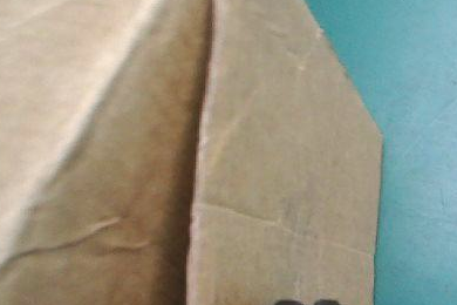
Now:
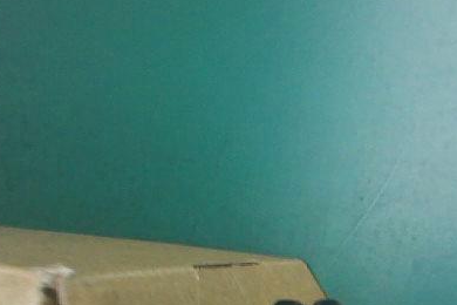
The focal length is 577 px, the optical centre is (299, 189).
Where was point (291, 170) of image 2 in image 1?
[381, 45]
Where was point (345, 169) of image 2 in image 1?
[439, 50]
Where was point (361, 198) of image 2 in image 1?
[453, 82]
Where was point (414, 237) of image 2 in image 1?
out of view
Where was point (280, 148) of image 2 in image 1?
[373, 21]
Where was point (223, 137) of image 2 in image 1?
[313, 4]
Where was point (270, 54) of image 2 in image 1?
out of view
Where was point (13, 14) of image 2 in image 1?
out of view
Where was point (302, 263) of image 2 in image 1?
[382, 137]
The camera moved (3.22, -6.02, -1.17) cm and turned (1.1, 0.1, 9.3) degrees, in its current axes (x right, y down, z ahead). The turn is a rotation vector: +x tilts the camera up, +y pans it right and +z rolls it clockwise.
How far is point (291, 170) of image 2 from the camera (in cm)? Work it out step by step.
Match in image 1: (381, 45)
Lens distortion: small
With the camera's turn undone = (381, 45) rotated by (-1.1, -0.1, -9.3) degrees = (356, 45)
Parallax in y = 45 − 170 = -125 px
Pixels from centre = 45 − 189 = -144 px
Depth = (focal length × move down − pixels from centre × move ahead) / parallax = (577 × (-6.02) − (-144) × (-1.17)) / (-125) = (-3473.54 − 168.48) / (-125) = -3642.02 / (-125) = 29.1 cm
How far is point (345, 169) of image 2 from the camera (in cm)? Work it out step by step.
Match in image 1: (439, 50)
Lens distortion: small
With the camera's turn undone = (439, 50) rotated by (-1.1, -0.1, -9.3) degrees = (414, 41)
Parallax in y = 41 − 169 = -128 px
Pixels from centre = 41 − 189 = -148 px
Depth = (focal length × move down − pixels from centre × move ahead) / parallax = (577 × (-6.02) − (-148) × (-1.17)) / (-128) = (-3473.54 − 173.16) / (-128) = -3646.7 / (-128) = 28.5 cm
